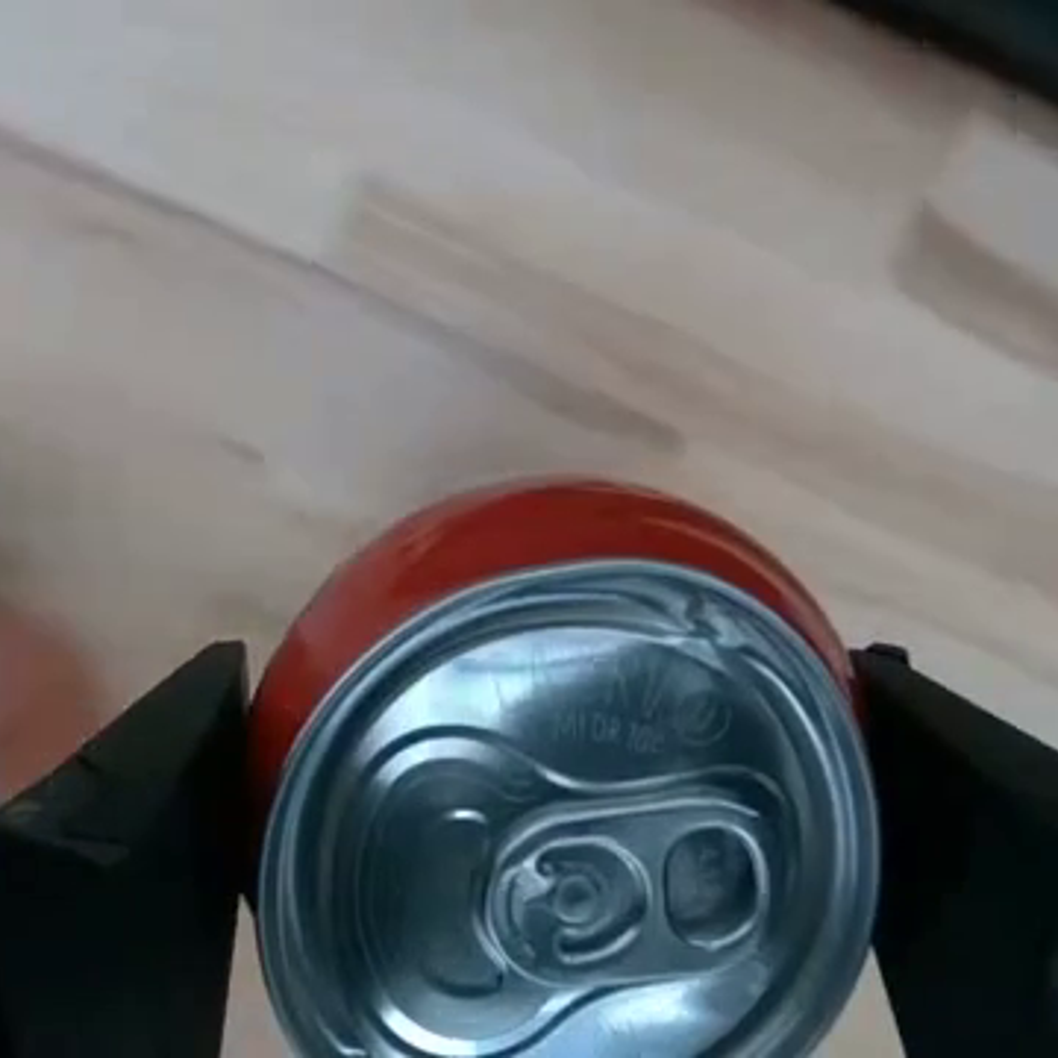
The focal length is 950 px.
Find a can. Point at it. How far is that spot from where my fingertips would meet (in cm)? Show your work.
Where the fingertips would meet: at (557, 695), depth ≈ 10.9 cm
Can: at (559, 774), depth ≈ 8.2 cm
Forward = object depth − fingertip depth = 8.2 − 10.9 = -2.7 cm
Right of the fingertips ≈ -0.2 cm
Down from the fingertips ≈ 0.2 cm
Distance = √(forward² + right² + down²) = √((-2.7)² + (-0.2)² + 0.2²) = 2.7 cm
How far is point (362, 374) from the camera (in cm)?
21.4
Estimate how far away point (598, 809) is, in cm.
8.3
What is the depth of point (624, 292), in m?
0.211
